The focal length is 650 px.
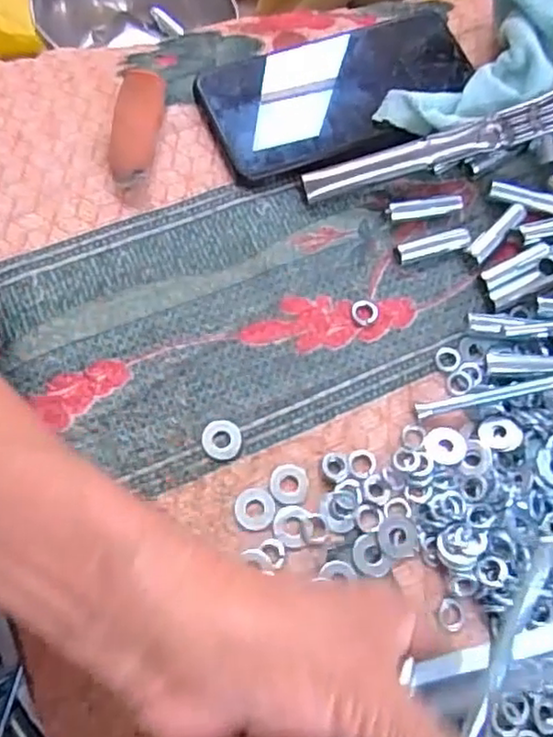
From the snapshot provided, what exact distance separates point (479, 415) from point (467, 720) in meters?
0.150

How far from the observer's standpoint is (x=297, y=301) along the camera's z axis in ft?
1.105

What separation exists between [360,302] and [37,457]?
18.5cm

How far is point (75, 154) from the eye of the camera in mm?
349

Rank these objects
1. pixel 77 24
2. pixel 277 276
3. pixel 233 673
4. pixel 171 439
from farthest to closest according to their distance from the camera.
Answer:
pixel 77 24 → pixel 277 276 → pixel 171 439 → pixel 233 673

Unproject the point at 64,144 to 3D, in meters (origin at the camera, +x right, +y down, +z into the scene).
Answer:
(-0.115, -0.123, 0.352)

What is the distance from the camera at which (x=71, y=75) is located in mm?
385

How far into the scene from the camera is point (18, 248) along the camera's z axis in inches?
13.04

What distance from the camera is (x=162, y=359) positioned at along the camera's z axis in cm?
32.1

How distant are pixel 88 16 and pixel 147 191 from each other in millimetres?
221

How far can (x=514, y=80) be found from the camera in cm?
36.1

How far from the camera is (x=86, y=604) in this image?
212mm

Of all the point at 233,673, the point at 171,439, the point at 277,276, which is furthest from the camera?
the point at 277,276

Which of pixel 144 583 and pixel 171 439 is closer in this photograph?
pixel 144 583

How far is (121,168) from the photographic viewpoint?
337 mm

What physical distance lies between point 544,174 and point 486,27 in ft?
0.363

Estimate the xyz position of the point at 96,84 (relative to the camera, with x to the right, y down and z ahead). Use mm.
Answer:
(-105, -167, 377)

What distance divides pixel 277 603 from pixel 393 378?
0.500 ft

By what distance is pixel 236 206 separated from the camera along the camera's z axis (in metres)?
0.349

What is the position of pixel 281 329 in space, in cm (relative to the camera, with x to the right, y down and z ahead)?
(0.3, -2.1, 33.3)

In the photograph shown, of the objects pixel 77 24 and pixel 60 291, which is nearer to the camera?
pixel 60 291
